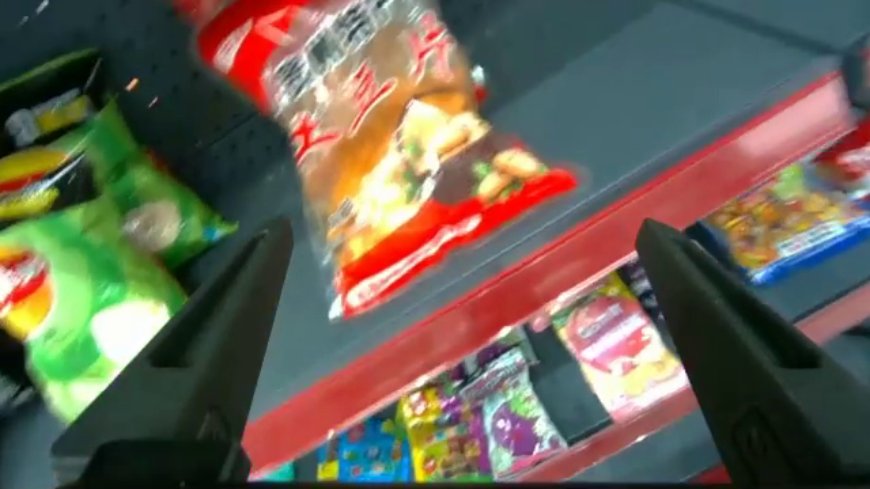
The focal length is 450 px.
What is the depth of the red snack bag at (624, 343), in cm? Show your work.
Real span ≈ 11.3 cm
Opposite edges: (582, 370), (655, 325)
Span in pixels = √((655 - 582)² + (370 - 325)²) = 86 px
Depth = focal length · real span / span in pixels = 450 · 11.3 / 86 = 59.1 cm
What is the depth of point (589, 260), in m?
0.275
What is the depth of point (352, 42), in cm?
30.5
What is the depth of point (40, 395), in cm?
43.6
